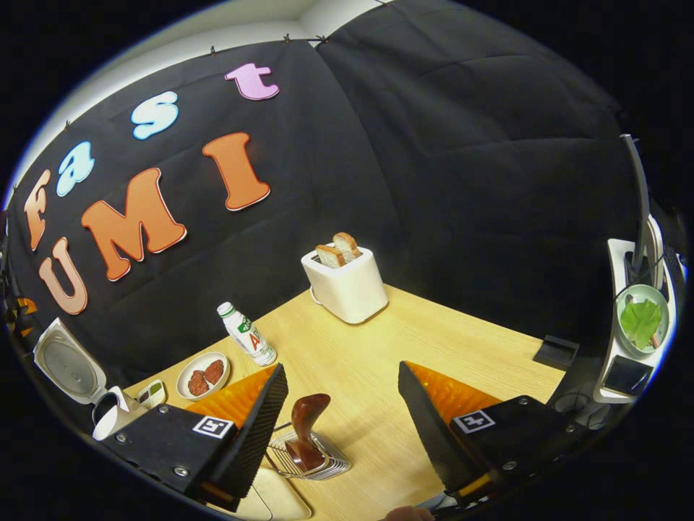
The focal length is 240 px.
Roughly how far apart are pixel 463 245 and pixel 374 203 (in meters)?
0.395

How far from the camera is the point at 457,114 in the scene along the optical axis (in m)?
0.528

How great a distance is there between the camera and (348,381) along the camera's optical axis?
350 millimetres

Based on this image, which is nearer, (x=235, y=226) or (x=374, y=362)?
(x=374, y=362)

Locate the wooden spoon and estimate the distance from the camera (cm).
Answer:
(306,427), 14.5 cm

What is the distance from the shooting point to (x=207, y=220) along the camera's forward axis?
631 mm

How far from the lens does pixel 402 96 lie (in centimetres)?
62.6

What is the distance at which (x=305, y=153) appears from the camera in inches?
30.03

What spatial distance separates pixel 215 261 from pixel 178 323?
29.4 centimetres

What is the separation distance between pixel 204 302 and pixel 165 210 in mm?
369

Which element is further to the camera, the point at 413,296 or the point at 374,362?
the point at 413,296

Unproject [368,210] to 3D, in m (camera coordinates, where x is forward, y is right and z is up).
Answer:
(0.903, 0.086, 0.228)

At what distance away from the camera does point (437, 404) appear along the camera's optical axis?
83 millimetres

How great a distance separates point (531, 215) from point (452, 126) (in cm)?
39.5

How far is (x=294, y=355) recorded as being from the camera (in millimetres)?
469

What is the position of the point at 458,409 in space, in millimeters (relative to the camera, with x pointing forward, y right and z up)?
(75, 52, -76)

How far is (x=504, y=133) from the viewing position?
45.5 centimetres

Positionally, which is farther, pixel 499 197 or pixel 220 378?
pixel 499 197
